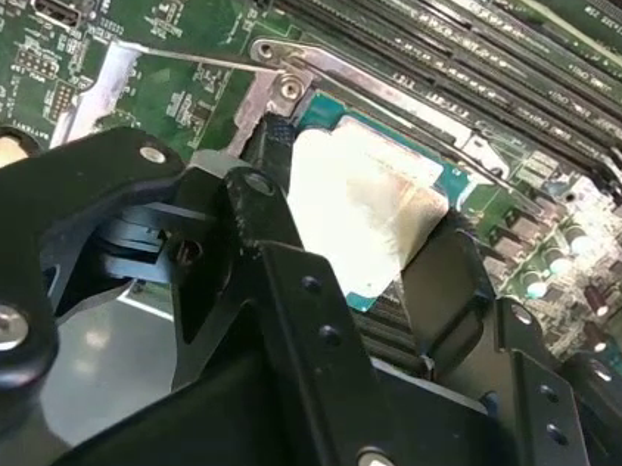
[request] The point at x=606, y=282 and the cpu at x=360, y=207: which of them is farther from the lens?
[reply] The point at x=606, y=282
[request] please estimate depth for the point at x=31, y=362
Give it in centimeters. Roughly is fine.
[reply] About 6 cm
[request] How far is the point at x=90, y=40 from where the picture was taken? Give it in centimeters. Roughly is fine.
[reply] About 19 cm
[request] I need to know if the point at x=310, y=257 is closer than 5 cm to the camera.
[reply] No
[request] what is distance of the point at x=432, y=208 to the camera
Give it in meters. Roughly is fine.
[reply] About 0.15 m
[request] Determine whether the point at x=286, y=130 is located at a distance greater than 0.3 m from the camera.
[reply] No
